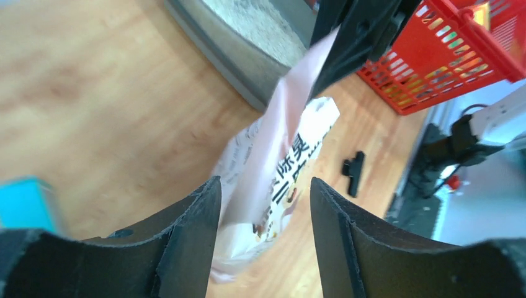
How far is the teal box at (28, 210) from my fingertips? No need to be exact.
Roughly 290 mm
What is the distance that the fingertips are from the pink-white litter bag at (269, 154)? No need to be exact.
Roughly 30 mm
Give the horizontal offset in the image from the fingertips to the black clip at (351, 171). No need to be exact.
163 mm right
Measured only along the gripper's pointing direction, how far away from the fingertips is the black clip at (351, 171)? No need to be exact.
Roughly 218 mm
